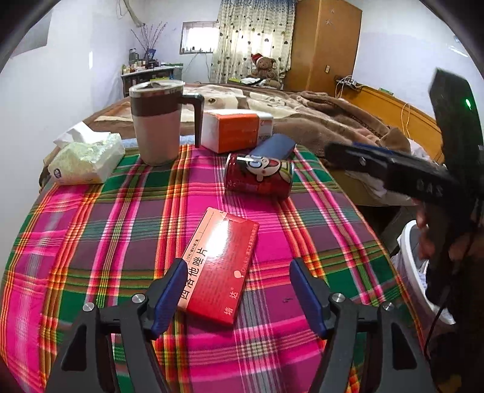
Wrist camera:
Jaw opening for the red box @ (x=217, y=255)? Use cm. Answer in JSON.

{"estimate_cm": 6}

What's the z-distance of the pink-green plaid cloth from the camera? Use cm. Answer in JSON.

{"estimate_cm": 16}

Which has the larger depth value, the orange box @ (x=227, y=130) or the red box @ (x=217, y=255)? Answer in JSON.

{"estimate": "orange box"}

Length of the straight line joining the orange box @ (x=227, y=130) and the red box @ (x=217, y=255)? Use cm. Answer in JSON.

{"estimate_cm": 22}

